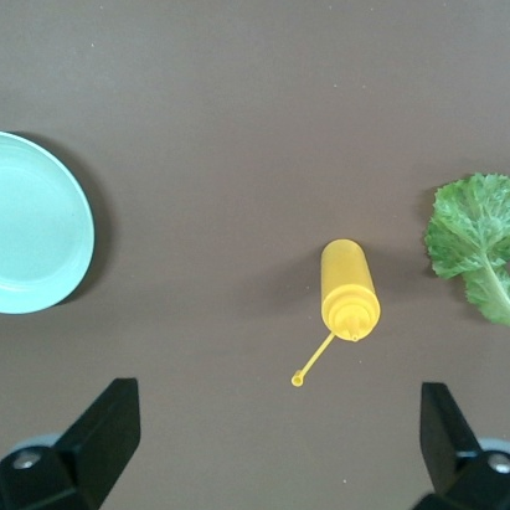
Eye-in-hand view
If the green lettuce leaf at (x=480, y=233) is tapped gently on its left side as the camera sees it, so it shifts a bit, are the yellow squeeze bottle at (x=349, y=289) and the green lettuce leaf at (x=480, y=233) further apart or closer together afterwards? Further apart.
Taking x to grow rightward, would the offset dx = x_centre - x_object for the yellow squeeze bottle at (x=349, y=289) be negative or positive? Negative.
Starting from the middle of the photo, should the arm slide left or right to touch the green lettuce leaf at (x=480, y=233)? Right.
